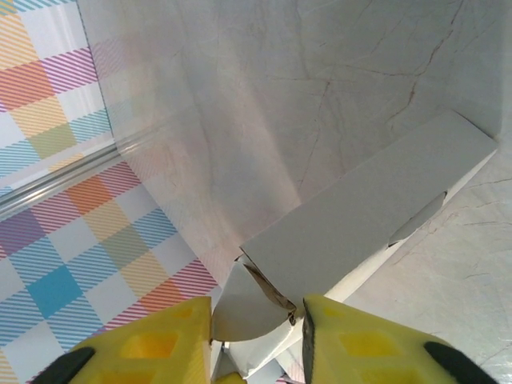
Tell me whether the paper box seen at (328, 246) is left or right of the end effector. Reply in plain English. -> In the photo, the paper box seen at (328, 246) is found to the right of the gripper.
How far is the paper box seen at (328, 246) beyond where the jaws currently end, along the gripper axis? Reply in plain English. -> In the gripper's forward direction, the gap from the tips to the paper box seen at (328, 246) measures 2.1 centimetres.
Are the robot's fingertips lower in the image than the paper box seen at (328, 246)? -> Yes.
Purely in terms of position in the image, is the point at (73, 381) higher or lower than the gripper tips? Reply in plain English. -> The point at (73, 381) is lower in the image.
